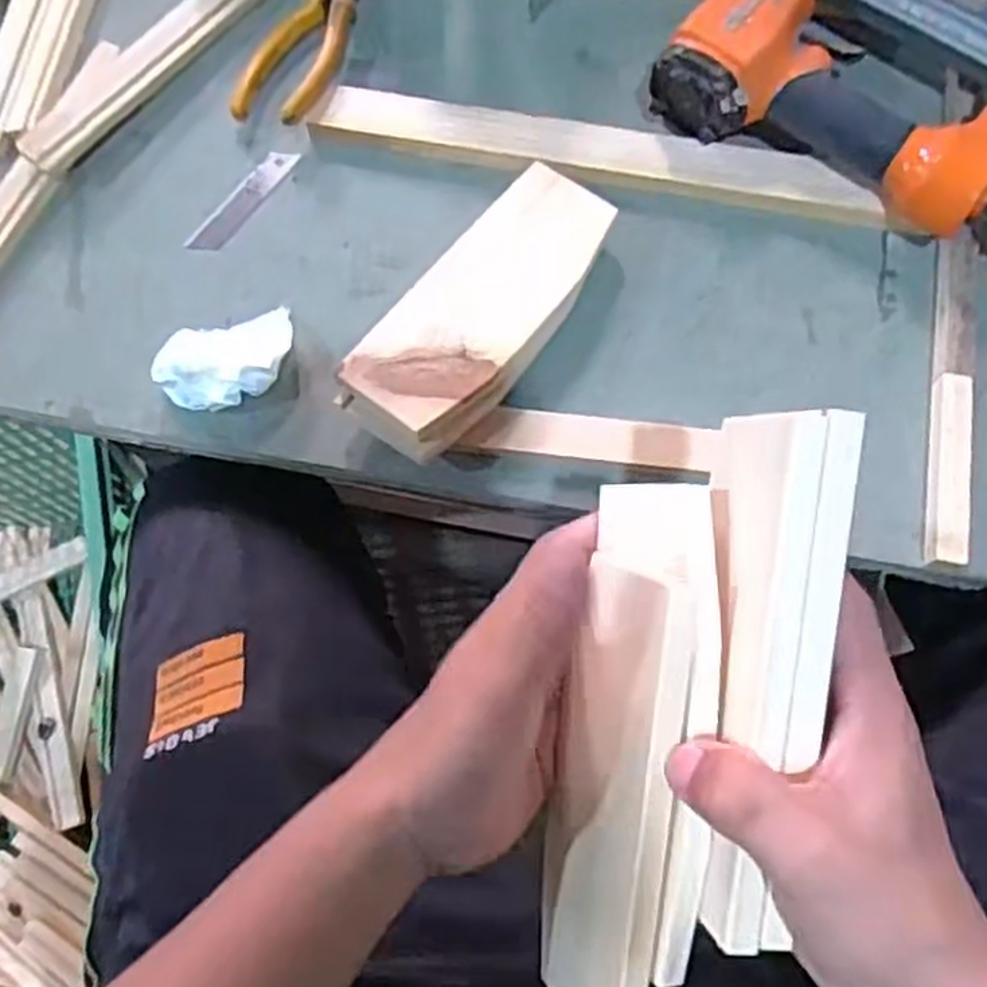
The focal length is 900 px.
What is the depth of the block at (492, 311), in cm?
50.7
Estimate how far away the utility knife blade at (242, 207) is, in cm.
54.7
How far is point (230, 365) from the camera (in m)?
0.49
